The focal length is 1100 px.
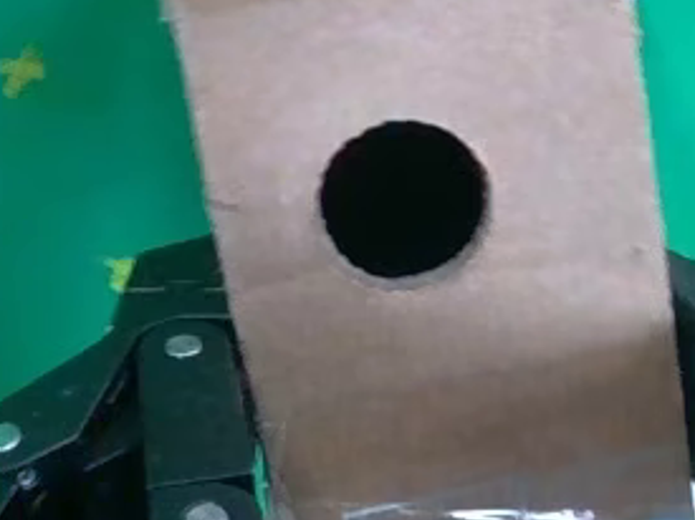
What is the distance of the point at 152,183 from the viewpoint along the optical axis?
35.0 cm

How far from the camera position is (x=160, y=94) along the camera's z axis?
343 mm

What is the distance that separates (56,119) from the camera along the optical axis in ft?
1.109

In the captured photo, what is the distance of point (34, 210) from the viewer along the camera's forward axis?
0.344 m

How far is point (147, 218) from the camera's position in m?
0.352
